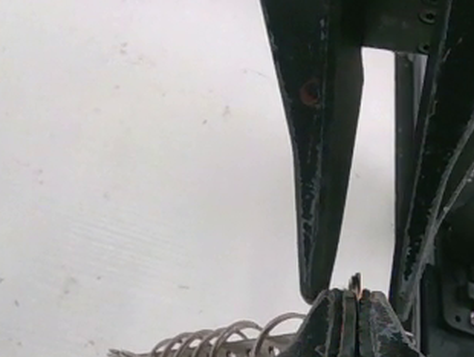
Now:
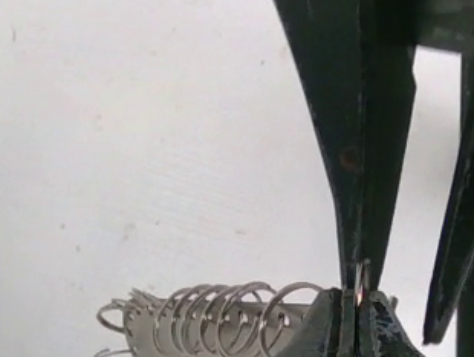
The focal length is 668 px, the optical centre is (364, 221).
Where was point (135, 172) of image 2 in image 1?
[77, 226]
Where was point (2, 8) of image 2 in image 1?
out of view
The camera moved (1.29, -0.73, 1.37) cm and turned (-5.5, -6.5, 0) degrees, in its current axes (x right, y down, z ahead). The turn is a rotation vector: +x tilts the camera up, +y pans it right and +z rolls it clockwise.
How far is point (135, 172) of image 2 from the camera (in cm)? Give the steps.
Same point in image 1: (77, 226)
Lens distortion: small
With the camera's turn undone = (77, 226) rotated by (5.5, 6.5, 0) degrees = (162, 163)
Parallax in x = 162 - 135 = 27 px
Pixels from centre = 162 - 364 = -202 px
Depth = (focal length * move right - pixels from centre * move ahead) / parallax = (668 * 1.29 - (-202) * 1.37) / 27 = (861.72 - (-276.74)) / 27 = 1138.46 / 27 = 42.2 cm
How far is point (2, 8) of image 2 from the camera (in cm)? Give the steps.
Same point in image 1: out of view, so can't triangulate
Depth ~ 44.4 cm
